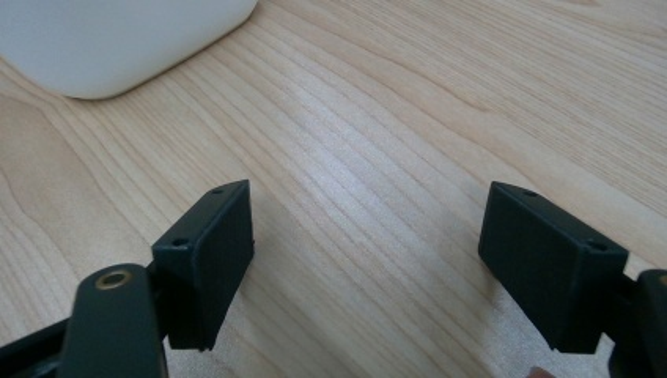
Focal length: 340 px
Operator: Seen from the camera, which is farther off, the point at (x=142, y=151) or the point at (x=419, y=40)?
Robot: point at (x=419, y=40)
Operator: From where this photo was taken, how far away is the point at (x=315, y=84) (cm)? Roughly is fine.
Robot: 14
Operator: how far away is the point at (x=43, y=54) from the camera in this shot
(in cm) Roughly is fine.
Robot: 11
Operator: The point at (x=512, y=137) nearer to the lens than the point at (x=197, y=251)? Reply YES or NO.
Robot: NO.
Operator: Under 9.8 centimeters from the camera, the point at (x=77, y=353)? Reply YES or NO.
Robot: YES.
Operator: Next, the distance between the point at (x=419, y=40) and the point at (x=43, y=54). (in cm) Roughly is fine.
Robot: 14
Operator: how far the point at (x=197, y=251) from the point at (x=142, y=151)
(in cm) Roughly is fine.
Robot: 8
